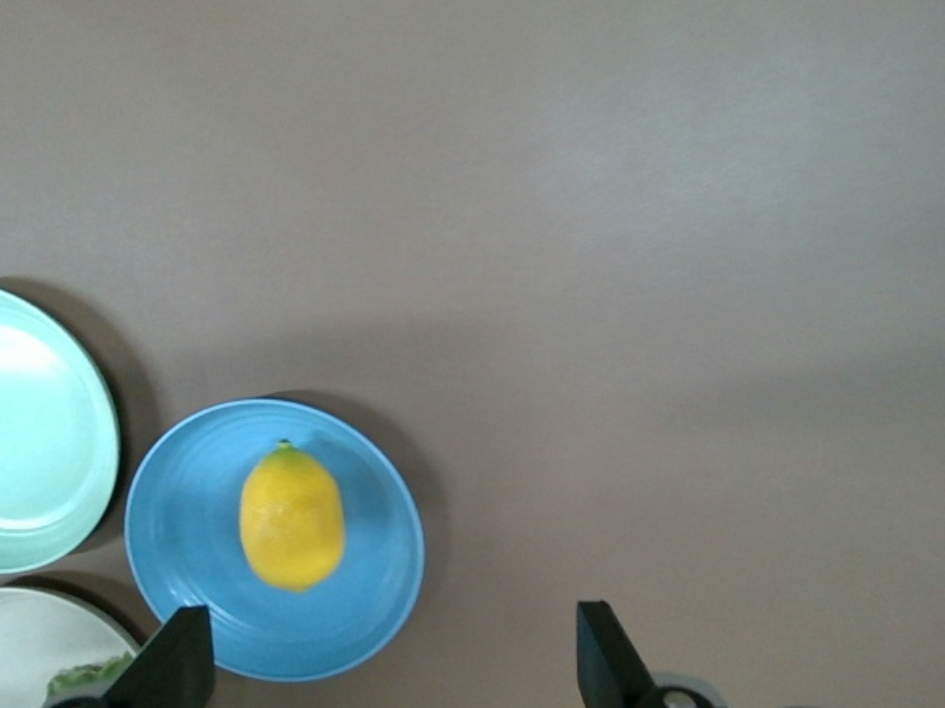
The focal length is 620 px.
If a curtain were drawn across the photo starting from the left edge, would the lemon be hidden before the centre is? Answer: yes
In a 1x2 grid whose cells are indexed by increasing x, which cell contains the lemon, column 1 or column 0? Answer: column 0
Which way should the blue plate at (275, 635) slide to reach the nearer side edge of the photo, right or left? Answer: left
